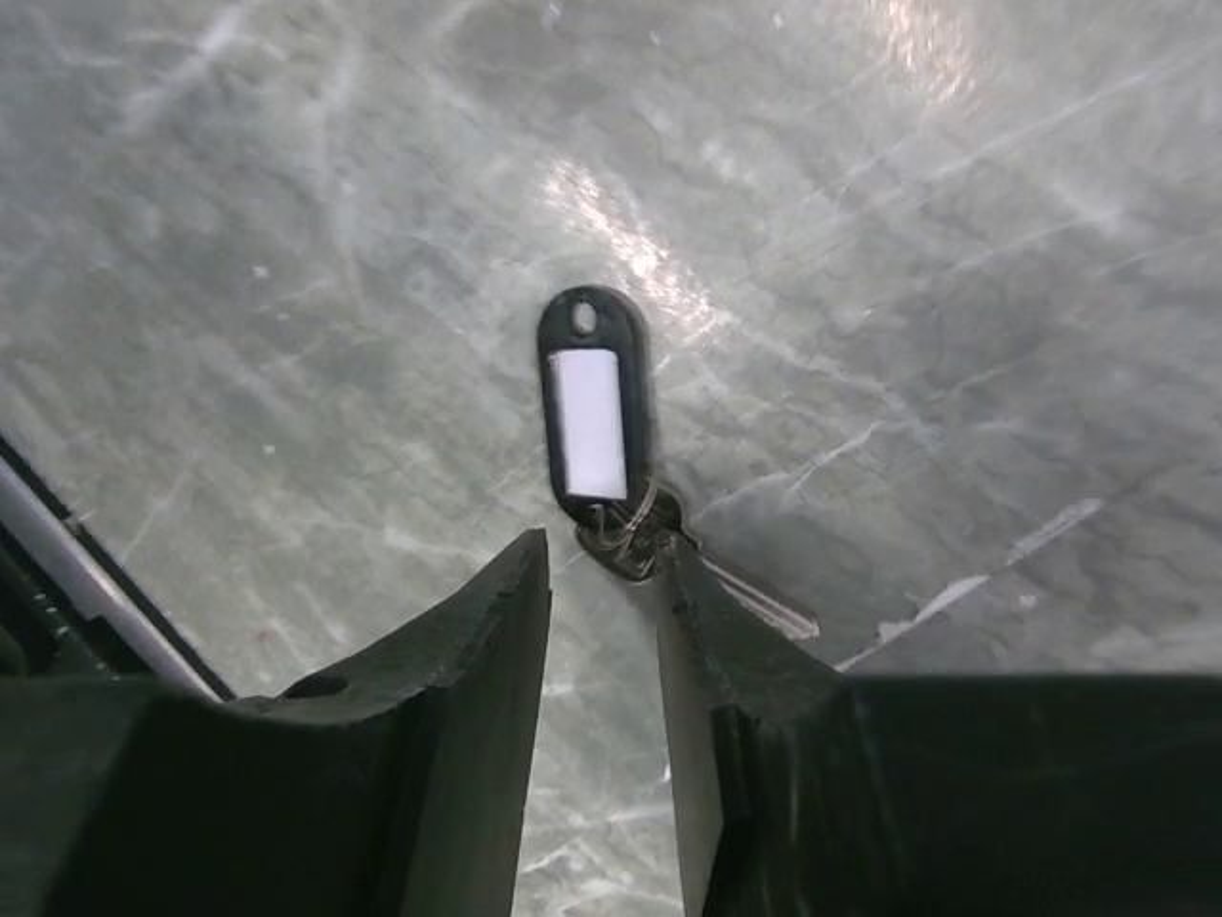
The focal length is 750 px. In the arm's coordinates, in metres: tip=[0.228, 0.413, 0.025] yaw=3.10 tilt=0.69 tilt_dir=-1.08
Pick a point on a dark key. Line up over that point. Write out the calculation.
Dark key: at (615, 551)
Going straight down, the gripper lands at: (612, 535)
Error right in the image ~ 0.000 m
Error up in the image ~ -0.003 m
Image right, in the arm's axes = (cos(yaw), sin(yaw)) = (cos(3.10), sin(3.10)) = (-0.999, 0.042)
Image up, in the arm's axes = (-sin(yaw), cos(yaw)) = (-0.042, -0.999)
Move = error right * image right + error up * image up = 0.000 * (-0.999, 0.042) + (-0.003) * (-0.042, -0.999) = (0.000, 0.003) m
Goal = tip + move = (0.228, 0.413) + (0.000, 0.003) = (0.228, 0.416) m
Length of the move = sqrt(0.000**2 + 0.003**2) = 0.003 m
Lined up before the move (within 0.02 m)? 0.003 < 0.02, so yes
